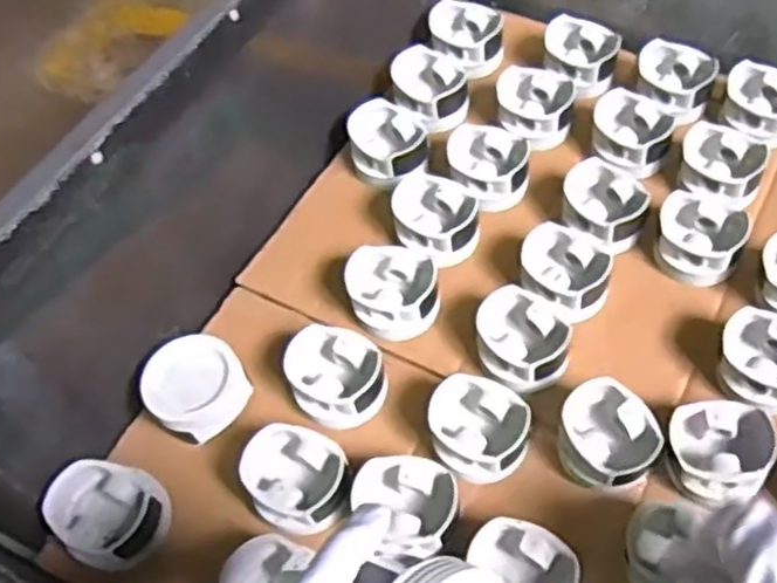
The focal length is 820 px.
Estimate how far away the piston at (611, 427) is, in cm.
64.6
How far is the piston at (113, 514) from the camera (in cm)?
63.0
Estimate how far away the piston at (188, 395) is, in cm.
67.0
